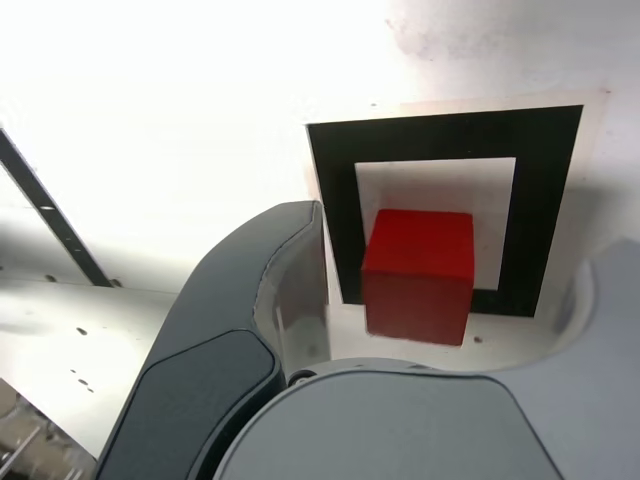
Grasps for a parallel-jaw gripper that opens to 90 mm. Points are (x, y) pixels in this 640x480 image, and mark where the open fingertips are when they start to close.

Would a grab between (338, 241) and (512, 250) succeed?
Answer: Yes

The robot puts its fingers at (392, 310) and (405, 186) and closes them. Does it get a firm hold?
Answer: Yes

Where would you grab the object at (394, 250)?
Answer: [[349, 250], [495, 266]]

